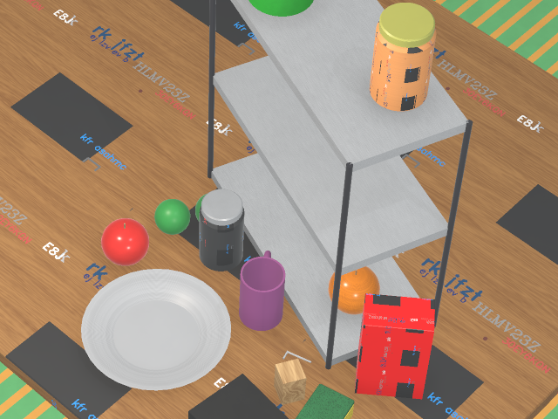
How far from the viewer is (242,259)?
9.177 feet

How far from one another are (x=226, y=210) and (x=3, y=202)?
1.297 ft

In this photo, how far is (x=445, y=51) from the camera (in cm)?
311.1

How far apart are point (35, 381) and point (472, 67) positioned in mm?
969

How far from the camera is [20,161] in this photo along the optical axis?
2910 mm

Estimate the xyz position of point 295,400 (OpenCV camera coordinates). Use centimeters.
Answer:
(2.4, 28.1, 262.7)

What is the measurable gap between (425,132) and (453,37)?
0.806 metres

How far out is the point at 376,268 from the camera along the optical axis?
2775 millimetres

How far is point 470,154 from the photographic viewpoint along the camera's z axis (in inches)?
116.48

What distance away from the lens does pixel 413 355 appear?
255.8 cm

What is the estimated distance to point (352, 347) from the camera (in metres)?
2.676

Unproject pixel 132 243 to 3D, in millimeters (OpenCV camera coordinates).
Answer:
(-226, 53, 2732)

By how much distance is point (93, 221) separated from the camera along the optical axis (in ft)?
9.301

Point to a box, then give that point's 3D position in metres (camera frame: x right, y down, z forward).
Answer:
[394,346], at (0.165, 0.195, 2.544)

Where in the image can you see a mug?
(261, 292)

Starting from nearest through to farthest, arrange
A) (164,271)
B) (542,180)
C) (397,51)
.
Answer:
(397,51) < (164,271) < (542,180)

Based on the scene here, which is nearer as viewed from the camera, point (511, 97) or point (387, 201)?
point (387, 201)

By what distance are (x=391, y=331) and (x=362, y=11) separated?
45.2 centimetres

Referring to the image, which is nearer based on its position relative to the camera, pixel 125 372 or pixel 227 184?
pixel 125 372
